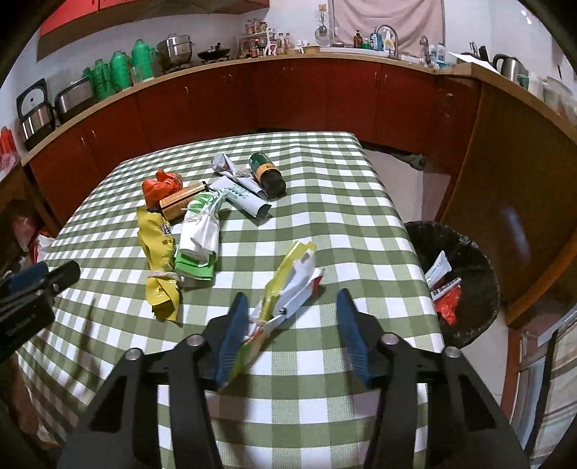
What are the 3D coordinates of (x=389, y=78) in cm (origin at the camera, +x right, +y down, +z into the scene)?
(67.2, -113.3, 110.2)

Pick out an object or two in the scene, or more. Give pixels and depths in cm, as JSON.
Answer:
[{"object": "bin", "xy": [465, 248], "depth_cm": 31.2}, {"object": "wrapper", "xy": [284, 288], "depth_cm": 12.0}]

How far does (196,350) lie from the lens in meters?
0.069

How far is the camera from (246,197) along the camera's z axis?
19.5 centimetres

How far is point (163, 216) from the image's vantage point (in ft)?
0.624

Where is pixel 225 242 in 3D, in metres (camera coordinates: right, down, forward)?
(-0.054, -0.001, 0.175)

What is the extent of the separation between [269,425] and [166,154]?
43.3 cm

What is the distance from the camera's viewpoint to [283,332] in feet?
0.401

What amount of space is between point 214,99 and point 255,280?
1636 mm

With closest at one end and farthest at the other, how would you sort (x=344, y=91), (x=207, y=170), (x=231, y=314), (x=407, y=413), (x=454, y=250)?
(x=407, y=413)
(x=231, y=314)
(x=207, y=170)
(x=454, y=250)
(x=344, y=91)

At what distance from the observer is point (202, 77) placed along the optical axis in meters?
1.095

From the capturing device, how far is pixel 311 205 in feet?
0.642

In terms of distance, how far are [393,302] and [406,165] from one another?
1.621 metres

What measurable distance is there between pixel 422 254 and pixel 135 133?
1.389 meters

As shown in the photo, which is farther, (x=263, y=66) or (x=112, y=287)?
(x=263, y=66)

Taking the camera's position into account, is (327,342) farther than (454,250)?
No

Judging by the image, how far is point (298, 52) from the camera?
4.869ft

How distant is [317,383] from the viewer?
0.328 ft
